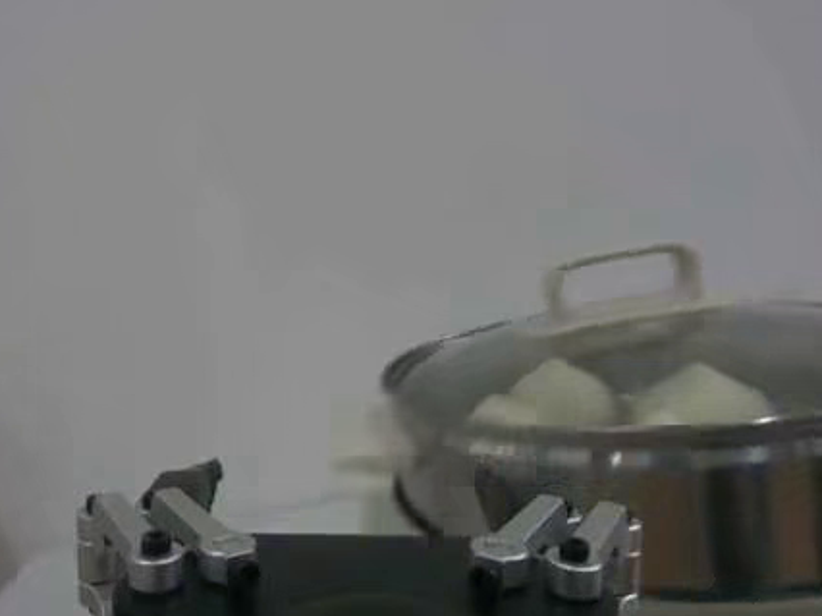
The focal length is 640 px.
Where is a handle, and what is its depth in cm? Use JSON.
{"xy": [687, 263], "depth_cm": 72.9}
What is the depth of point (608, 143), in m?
0.71
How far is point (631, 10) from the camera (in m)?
0.69
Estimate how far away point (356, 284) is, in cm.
72.0
